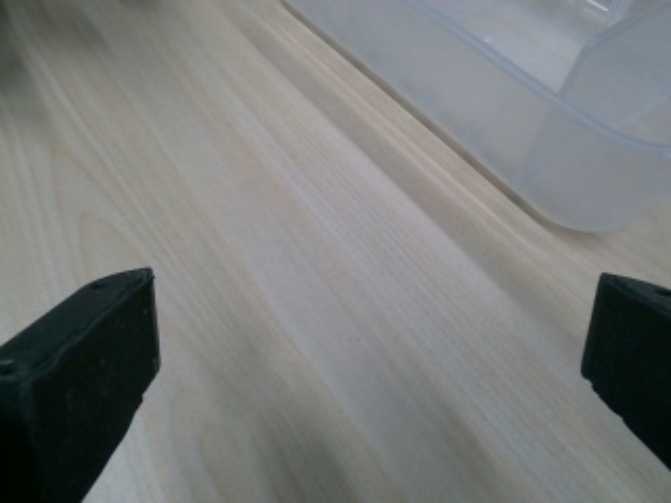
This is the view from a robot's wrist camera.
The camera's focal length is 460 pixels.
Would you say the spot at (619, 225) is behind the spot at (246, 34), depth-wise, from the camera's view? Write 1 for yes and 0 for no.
0
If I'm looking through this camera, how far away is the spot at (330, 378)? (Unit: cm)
13.7 cm
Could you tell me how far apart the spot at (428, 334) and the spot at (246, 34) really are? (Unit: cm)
17.7 cm
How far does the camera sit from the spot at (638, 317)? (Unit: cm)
8.1 cm
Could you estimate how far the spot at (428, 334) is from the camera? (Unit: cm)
14.5 cm
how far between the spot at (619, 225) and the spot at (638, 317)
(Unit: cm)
8.7 cm
